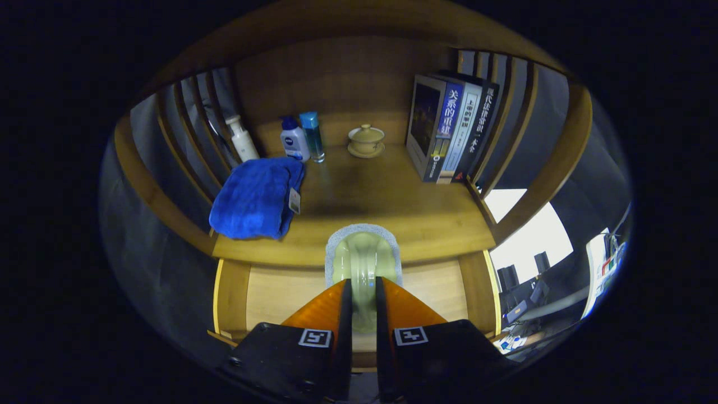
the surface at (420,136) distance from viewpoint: 36.9 cm
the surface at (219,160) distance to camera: 31.0 cm
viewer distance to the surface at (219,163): 31.2 cm
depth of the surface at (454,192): 36.9 cm
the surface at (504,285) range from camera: 32.8 cm
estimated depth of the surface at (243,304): 30.8 cm
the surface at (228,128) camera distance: 31.5 cm
